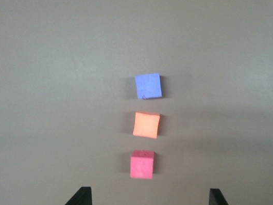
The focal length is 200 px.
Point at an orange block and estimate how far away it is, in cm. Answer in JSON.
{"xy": [147, 125], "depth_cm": 54.0}
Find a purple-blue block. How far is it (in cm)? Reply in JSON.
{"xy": [148, 85], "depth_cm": 50.7}
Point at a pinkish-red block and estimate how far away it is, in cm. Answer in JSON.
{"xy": [141, 164], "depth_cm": 54.1}
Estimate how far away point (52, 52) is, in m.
0.543
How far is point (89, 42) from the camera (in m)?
0.540
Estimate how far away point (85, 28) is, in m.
0.534
